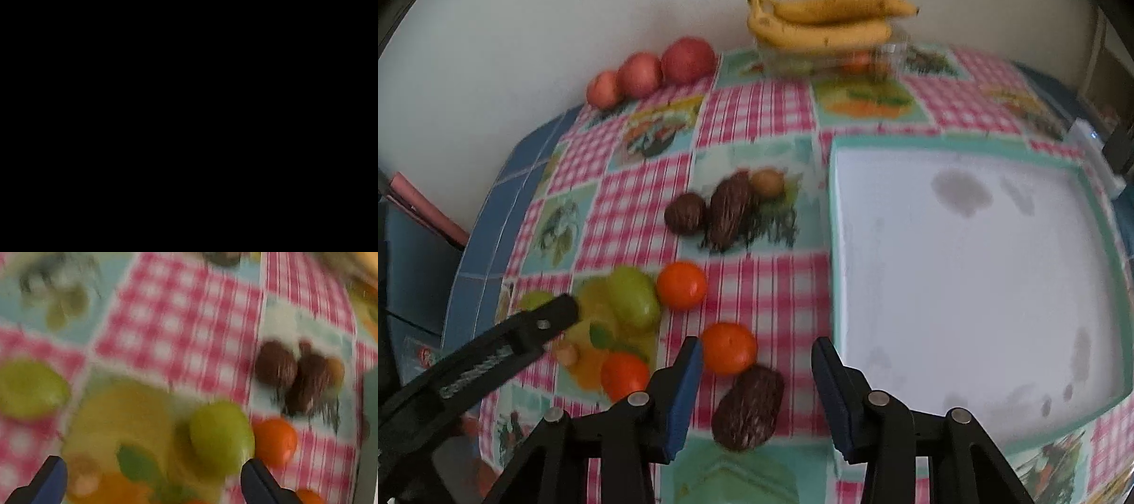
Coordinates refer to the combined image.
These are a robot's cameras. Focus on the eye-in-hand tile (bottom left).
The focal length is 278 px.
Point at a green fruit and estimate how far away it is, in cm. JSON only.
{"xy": [220, 438], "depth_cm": 15.8}
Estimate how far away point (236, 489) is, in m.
0.179
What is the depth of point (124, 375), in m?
0.198
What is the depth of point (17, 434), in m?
0.170
